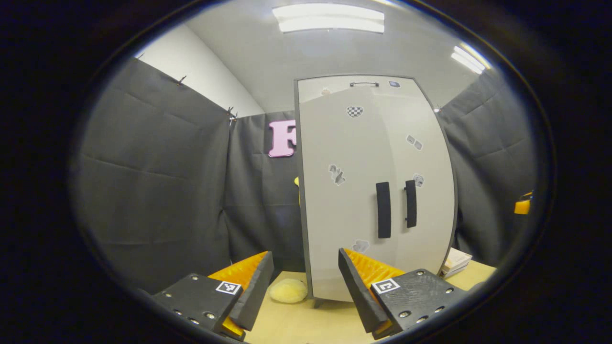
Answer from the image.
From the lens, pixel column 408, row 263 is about 30.9 cm away.
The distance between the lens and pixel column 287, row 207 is 97.0 cm.
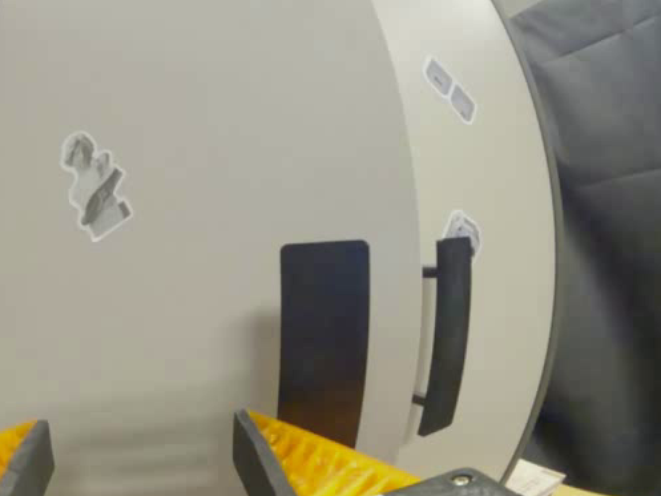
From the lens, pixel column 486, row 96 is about 35.1 cm away.
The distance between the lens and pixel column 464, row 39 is 35.6 cm.
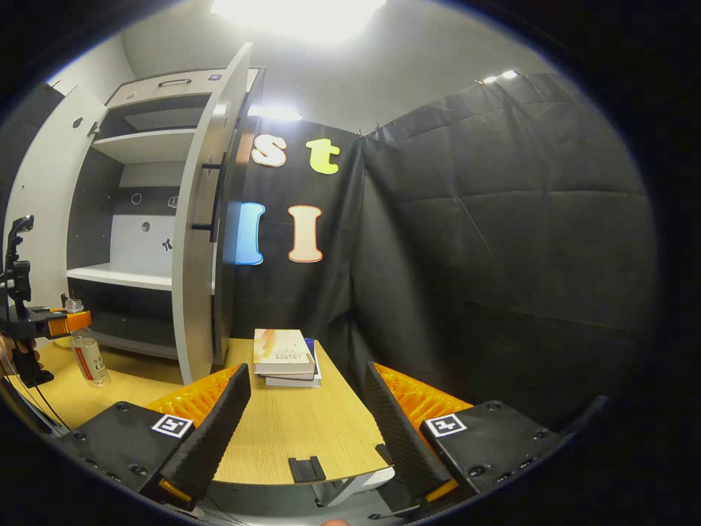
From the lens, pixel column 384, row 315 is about 100.6 cm away.
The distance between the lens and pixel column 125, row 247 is 54.5 cm.
